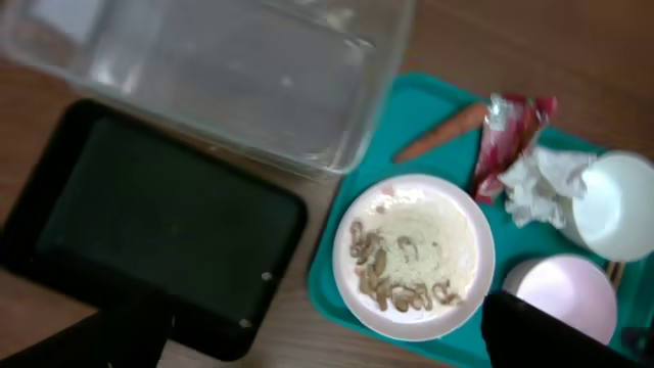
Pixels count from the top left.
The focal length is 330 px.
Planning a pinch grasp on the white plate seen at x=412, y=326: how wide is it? 19 centimeters.
